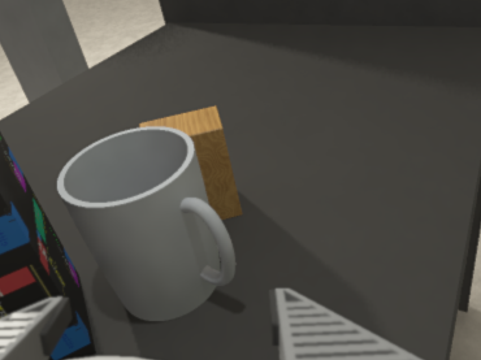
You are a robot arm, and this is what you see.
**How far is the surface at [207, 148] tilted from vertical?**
0 degrees

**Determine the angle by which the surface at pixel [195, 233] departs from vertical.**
2 degrees

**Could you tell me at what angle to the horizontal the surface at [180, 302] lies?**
85 degrees

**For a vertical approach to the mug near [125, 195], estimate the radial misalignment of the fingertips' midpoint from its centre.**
18 cm

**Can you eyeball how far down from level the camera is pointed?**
36 degrees

